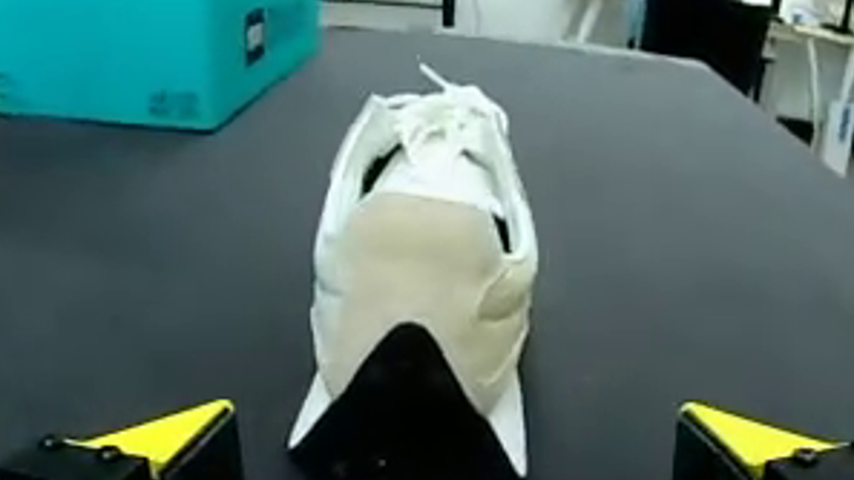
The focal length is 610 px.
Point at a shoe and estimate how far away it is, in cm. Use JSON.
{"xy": [424, 254], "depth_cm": 18.4}
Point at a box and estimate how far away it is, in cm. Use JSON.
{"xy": [168, 38], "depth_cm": 48.8}
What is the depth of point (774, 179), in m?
0.558
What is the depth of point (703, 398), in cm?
27.1
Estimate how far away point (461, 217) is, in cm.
18.2
